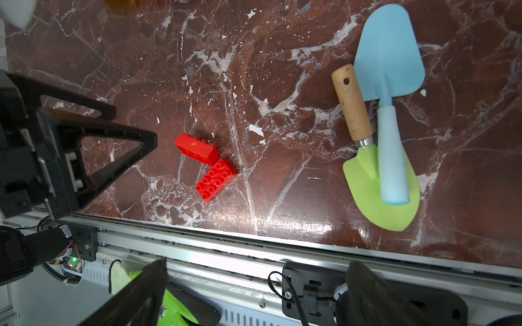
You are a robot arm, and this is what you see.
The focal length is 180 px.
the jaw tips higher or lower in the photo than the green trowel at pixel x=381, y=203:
lower
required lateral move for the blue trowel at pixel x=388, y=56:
right
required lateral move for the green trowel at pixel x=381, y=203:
right
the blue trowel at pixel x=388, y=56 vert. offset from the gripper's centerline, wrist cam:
9.6 cm up
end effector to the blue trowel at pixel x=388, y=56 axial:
17.3 cm
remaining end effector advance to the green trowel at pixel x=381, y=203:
11.2 cm
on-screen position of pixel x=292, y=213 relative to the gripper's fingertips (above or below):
above
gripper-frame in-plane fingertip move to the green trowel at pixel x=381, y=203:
15.4 cm right; 5.0 cm down
